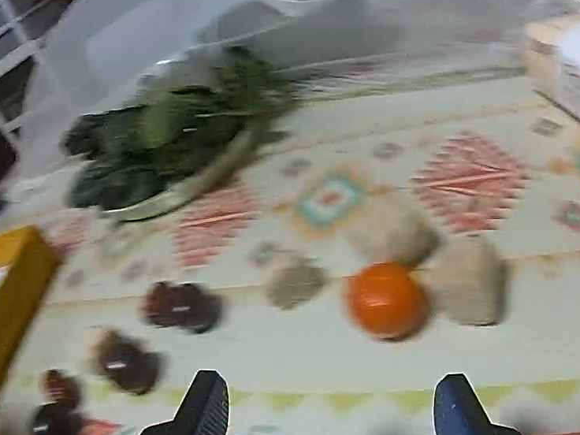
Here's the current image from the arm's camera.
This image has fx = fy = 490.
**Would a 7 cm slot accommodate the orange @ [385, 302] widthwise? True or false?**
True

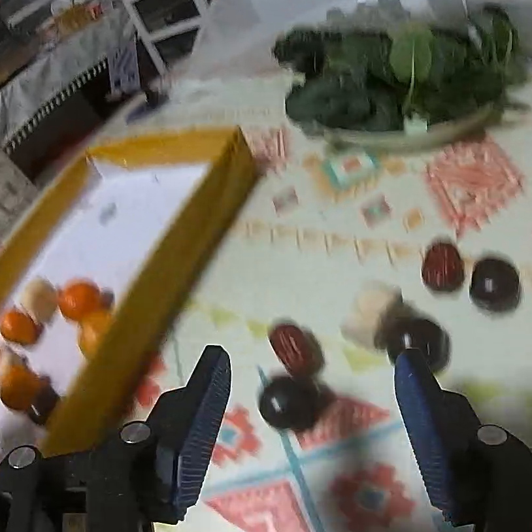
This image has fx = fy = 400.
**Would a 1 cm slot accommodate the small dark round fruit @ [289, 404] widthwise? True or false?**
False

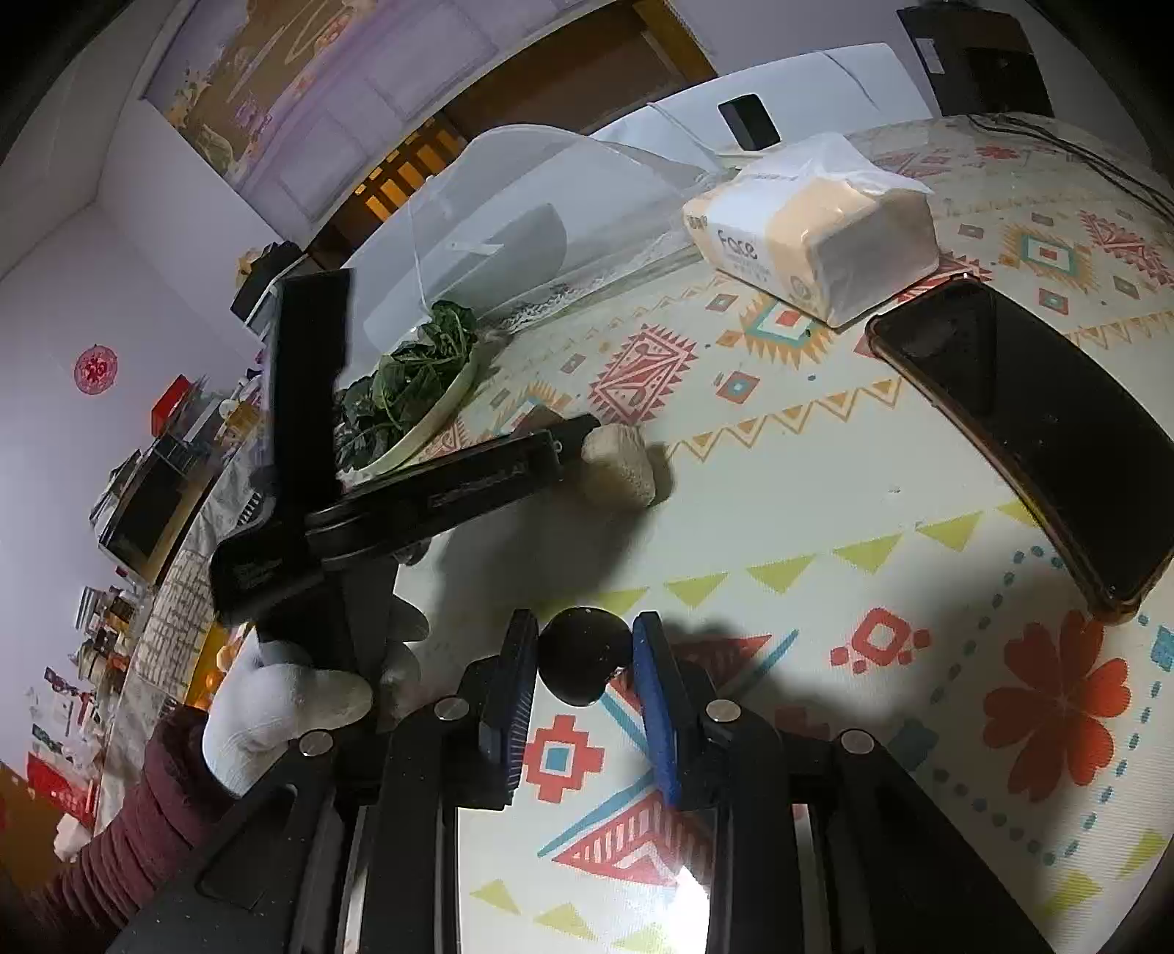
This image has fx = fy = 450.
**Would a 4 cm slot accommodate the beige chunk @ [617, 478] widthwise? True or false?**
True

